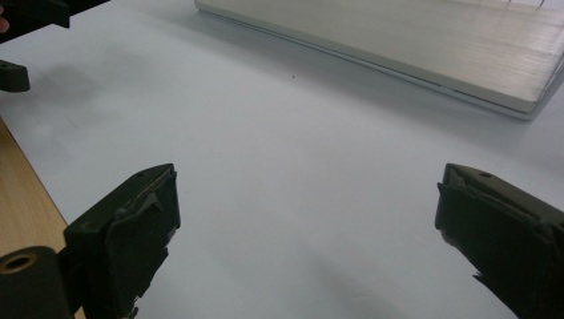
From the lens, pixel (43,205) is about 21 centimetres away.
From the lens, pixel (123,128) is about 25 centimetres away.
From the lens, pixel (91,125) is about 26 centimetres away.
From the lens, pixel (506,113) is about 21 centimetres away.
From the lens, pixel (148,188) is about 8 centimetres away.
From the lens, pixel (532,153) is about 19 centimetres away.
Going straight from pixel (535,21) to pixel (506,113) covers 12 centimetres.
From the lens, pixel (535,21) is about 26 centimetres away.
